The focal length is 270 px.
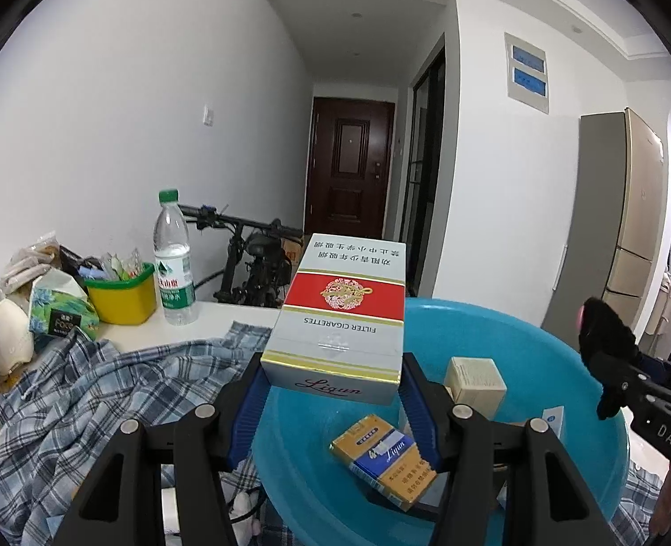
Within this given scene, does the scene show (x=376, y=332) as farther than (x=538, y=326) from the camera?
No

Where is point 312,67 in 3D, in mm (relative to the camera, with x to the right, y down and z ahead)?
(-290, -2667, 2799)

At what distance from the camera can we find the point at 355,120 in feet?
11.673

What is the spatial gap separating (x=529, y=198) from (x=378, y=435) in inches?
65.60

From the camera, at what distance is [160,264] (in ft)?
1.169

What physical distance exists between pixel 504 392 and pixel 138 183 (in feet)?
3.526

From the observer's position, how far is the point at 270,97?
6.005ft

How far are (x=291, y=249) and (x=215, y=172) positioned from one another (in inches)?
64.60

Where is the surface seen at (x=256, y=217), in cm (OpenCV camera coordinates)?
(-61.1, -43.5, 204.0)

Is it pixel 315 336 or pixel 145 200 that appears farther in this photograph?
pixel 145 200

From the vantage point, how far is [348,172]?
384.8 cm

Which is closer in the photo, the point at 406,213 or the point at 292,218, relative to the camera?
the point at 406,213

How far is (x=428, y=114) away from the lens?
6.548 feet

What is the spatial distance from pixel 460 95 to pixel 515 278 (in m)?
1.136

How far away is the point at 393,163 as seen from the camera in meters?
3.586

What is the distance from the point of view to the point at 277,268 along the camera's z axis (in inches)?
60.45

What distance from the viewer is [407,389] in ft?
0.306

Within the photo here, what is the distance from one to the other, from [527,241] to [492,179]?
454 mm

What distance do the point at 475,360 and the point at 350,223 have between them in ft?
12.907

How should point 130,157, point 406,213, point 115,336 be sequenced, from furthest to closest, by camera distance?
point 406,213 > point 130,157 > point 115,336

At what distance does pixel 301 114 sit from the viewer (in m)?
2.933

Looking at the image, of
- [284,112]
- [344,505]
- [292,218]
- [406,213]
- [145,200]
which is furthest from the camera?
[292,218]

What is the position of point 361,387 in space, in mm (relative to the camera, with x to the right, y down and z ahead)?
(10, 43, 97)
